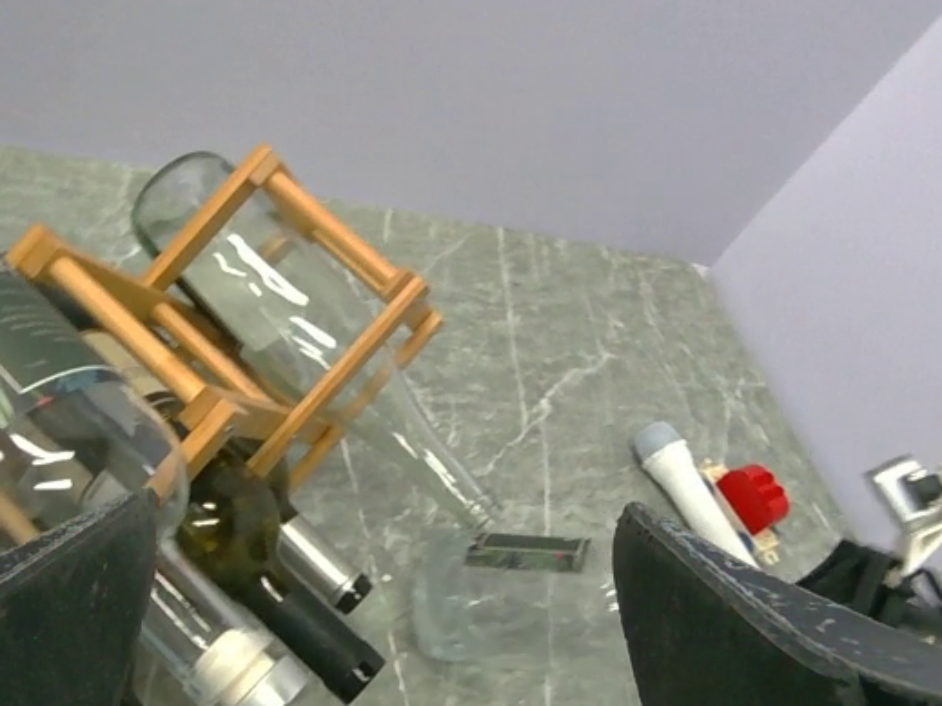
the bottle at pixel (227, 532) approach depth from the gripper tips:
0.116 metres
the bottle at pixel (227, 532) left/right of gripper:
left
